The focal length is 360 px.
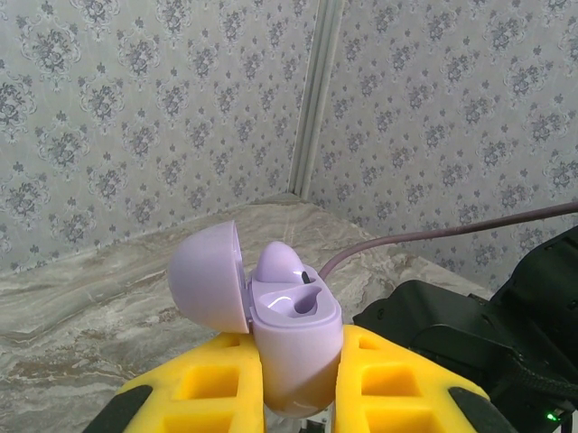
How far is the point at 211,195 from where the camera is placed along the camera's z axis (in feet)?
2.48

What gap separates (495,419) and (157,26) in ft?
2.06

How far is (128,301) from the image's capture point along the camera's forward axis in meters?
0.48

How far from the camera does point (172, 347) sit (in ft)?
1.40

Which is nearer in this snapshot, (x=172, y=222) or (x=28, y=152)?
(x=28, y=152)

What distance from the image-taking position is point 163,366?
6.8cm

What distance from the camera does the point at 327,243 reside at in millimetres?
714

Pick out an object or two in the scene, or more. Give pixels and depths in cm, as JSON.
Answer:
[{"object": "open charging case", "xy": [293, 329], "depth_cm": 7.1}]

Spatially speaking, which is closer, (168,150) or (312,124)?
(168,150)

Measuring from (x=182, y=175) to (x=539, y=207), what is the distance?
2.163 ft

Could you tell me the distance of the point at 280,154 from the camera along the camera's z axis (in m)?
0.88

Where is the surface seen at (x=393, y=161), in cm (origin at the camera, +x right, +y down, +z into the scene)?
(22.2, -12.5, 78.9)

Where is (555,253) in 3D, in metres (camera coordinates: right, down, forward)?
(0.149, 0.020, 0.198)

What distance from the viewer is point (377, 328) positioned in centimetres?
19.6

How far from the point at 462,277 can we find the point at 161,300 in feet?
1.78

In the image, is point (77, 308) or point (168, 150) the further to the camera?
point (168, 150)

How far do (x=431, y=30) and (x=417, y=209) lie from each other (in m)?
0.36

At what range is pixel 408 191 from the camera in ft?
2.57
